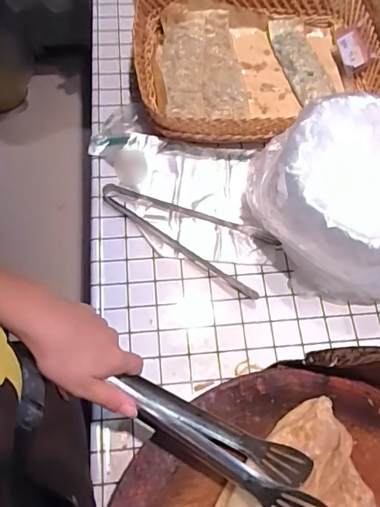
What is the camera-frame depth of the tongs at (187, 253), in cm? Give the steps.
Edges: (102, 199), (258, 294)
Physical span across the view ~ 28.0 cm
Span in the image = sqrt((258 - 102)**2 + (294 - 199)**2) = 183 px
Focal length ~ 460 px
Distance = focal length * physical span / span in the image = 460 * 28.0 / 183 = 70.4 cm
